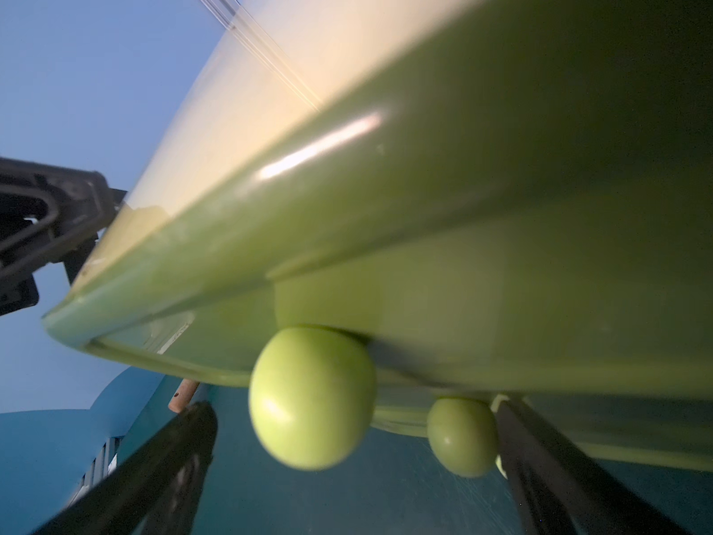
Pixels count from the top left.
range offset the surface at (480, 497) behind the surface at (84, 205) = 10.6 cm
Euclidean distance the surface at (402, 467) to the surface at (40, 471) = 68.9 cm
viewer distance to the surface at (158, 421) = 49.3 cm
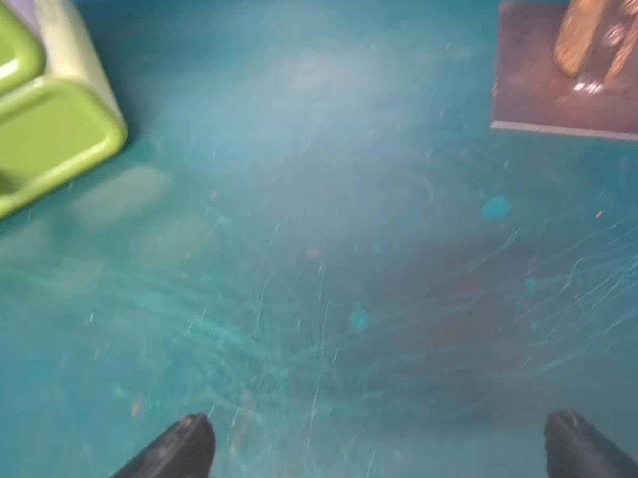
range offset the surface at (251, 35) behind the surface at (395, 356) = 16.8 cm
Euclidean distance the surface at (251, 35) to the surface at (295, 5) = 5.9 cm
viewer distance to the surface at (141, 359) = 24.9 cm
